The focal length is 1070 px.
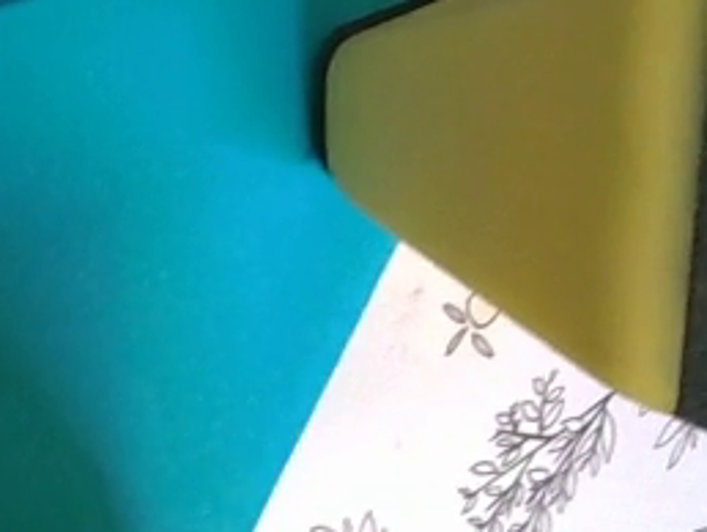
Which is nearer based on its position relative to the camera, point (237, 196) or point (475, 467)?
point (237, 196)

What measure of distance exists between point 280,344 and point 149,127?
0.03 m

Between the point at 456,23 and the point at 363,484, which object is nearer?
the point at 456,23

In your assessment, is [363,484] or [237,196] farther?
[363,484]

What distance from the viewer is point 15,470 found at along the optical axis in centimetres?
9.3

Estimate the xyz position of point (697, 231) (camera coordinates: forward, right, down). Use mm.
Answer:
(81, 24, -3)

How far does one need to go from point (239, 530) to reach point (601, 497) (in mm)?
64

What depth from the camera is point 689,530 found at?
175mm

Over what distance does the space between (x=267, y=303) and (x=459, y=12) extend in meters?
0.04

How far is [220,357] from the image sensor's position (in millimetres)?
106

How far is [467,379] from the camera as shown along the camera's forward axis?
0.435 ft

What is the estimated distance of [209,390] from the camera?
0.348 ft

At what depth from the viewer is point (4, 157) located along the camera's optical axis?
0.282 feet

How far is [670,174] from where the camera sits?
0.08 metres

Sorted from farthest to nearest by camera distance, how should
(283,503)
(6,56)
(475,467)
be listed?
(475,467)
(283,503)
(6,56)

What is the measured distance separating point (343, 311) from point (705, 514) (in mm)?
89

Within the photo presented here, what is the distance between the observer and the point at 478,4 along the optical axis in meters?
0.09

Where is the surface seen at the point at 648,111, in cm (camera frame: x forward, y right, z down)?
(7.8, 2.0, -1.1)

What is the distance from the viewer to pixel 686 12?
75mm

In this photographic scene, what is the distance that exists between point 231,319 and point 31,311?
0.072ft

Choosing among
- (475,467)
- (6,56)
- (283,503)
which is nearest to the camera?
(6,56)

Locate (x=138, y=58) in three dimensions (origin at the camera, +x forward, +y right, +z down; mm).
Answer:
(92, -19, -18)
